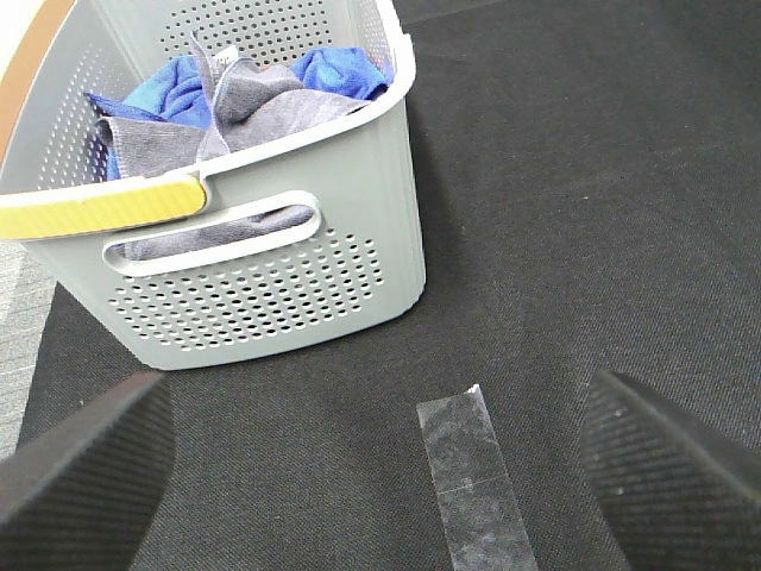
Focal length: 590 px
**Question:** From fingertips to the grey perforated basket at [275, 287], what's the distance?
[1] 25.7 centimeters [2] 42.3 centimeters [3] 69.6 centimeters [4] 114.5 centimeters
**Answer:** [1] 25.7 centimeters

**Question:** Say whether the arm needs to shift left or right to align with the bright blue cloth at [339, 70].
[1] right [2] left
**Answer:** [2] left

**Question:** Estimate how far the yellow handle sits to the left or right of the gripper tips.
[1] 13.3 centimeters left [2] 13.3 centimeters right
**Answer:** [1] 13.3 centimeters left

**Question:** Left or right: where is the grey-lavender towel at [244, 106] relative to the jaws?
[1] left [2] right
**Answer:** [1] left

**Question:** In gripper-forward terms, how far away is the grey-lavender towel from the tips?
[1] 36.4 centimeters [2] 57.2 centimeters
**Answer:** [1] 36.4 centimeters

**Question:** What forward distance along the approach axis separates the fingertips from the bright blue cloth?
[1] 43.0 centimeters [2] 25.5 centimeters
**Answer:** [1] 43.0 centimeters

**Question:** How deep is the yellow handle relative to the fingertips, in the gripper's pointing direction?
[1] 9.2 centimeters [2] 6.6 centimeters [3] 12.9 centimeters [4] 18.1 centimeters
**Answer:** [4] 18.1 centimeters

